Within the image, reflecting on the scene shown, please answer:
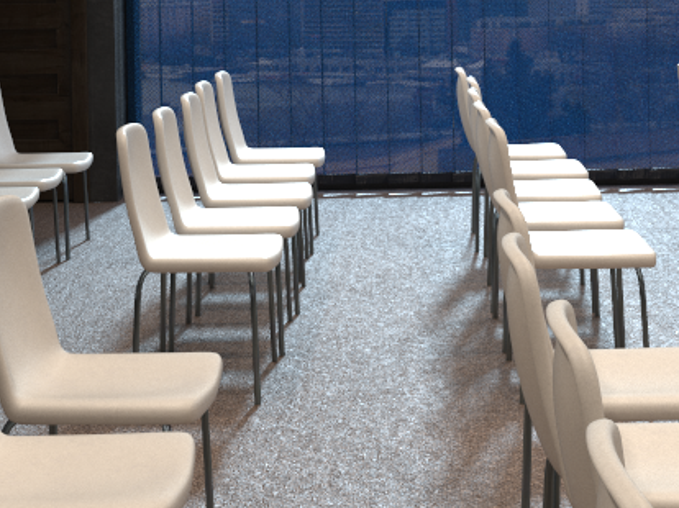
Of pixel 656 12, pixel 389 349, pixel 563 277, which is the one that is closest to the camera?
pixel 389 349

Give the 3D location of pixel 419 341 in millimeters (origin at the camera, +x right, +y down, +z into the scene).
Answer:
(305, 322, 5678)

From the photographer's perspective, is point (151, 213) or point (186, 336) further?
point (186, 336)

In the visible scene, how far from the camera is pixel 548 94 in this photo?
9054 millimetres

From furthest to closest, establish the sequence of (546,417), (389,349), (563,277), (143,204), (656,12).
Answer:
(656,12) > (563,277) > (389,349) > (143,204) > (546,417)

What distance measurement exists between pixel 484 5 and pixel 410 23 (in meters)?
0.48

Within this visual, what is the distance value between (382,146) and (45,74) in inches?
85.0

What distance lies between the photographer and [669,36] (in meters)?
8.93

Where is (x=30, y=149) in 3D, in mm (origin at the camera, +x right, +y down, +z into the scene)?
(-1918, -644, 9026)

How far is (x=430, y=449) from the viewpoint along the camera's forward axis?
4483 mm

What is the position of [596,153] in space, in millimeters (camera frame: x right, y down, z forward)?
(1612, -625, 9079)

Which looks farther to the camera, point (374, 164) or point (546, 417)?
point (374, 164)

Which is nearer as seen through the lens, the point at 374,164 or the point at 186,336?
the point at 186,336

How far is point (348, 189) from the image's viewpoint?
9.30 m

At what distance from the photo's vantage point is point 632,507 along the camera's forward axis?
1568 mm

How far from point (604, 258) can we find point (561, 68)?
4347 millimetres

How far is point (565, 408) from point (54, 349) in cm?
185

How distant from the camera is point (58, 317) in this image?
6206 millimetres

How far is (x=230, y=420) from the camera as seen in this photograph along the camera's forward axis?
189 inches

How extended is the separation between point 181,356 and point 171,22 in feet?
18.3

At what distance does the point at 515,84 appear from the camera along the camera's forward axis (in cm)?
904

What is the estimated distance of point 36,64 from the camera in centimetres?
892

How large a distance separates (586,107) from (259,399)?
4.64 meters
